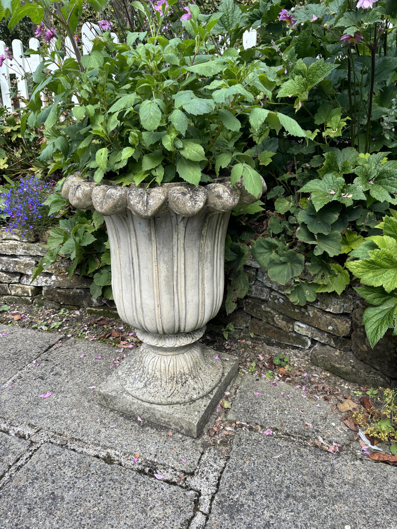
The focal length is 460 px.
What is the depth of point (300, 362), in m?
1.592
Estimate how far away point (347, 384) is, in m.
1.493
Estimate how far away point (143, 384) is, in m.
1.392
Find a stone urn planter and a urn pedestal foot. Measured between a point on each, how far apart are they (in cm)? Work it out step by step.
Stone urn planter: pixel (166, 294), depth ≈ 126.7 cm
Urn pedestal foot: pixel (168, 412), depth ≈ 130.9 cm
Gap across the image ≈ 34.1 cm
Depth gap = 130.9 - 126.7 = 4.2 cm
Straight-line distance = sqrt(gap across the image^2 + depth gap^2) = sqrt(34.1^2 + 4.2^2) = 34.4 cm
